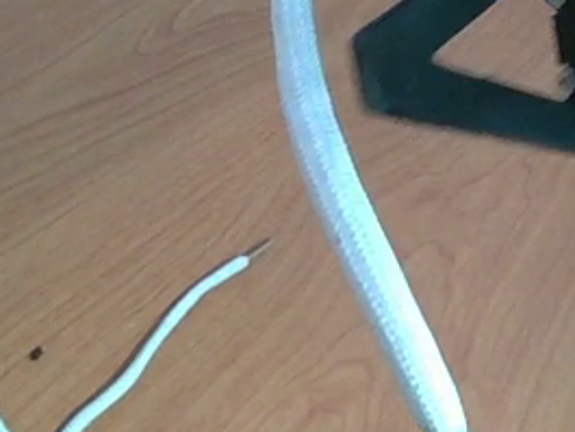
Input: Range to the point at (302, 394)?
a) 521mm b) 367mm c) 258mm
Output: b) 367mm
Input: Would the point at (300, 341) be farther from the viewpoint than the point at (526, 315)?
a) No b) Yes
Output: a) No
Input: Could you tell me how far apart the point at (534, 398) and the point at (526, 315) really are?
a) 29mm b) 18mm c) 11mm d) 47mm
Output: d) 47mm
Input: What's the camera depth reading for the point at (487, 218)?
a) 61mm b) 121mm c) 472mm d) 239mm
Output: c) 472mm
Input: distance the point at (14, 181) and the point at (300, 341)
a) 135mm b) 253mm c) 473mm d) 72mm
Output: a) 135mm
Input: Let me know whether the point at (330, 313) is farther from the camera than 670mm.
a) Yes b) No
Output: b) No
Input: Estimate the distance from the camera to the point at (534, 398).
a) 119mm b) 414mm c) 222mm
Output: b) 414mm
